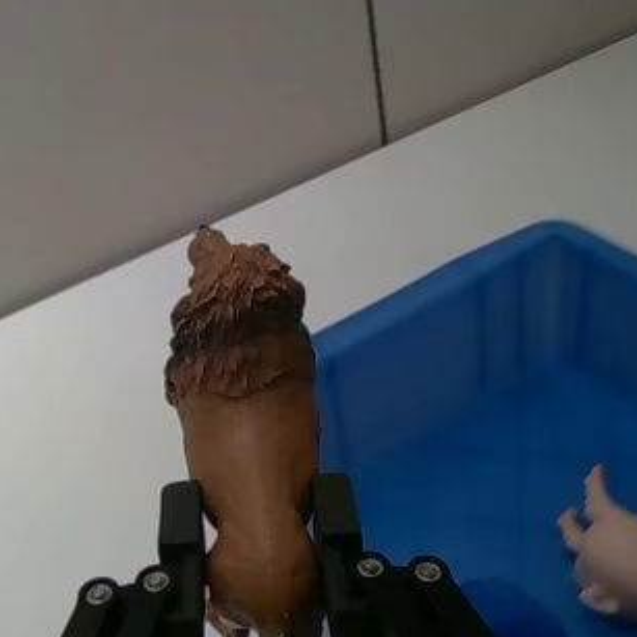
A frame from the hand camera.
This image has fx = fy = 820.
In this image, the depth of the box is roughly 0.334m.
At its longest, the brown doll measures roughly 0.081m.
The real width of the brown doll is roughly 0.029m.
